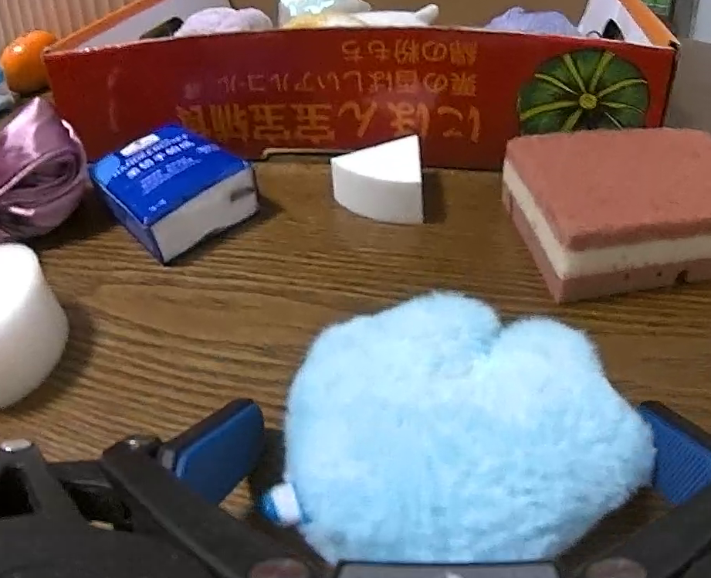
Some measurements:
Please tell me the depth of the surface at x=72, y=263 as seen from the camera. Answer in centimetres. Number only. 23.7
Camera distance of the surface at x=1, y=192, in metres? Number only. 0.222
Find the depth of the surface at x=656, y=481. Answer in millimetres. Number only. 108
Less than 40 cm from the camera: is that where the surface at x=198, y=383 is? yes
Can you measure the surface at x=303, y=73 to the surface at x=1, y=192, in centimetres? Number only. 15.0
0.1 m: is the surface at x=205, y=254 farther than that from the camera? yes
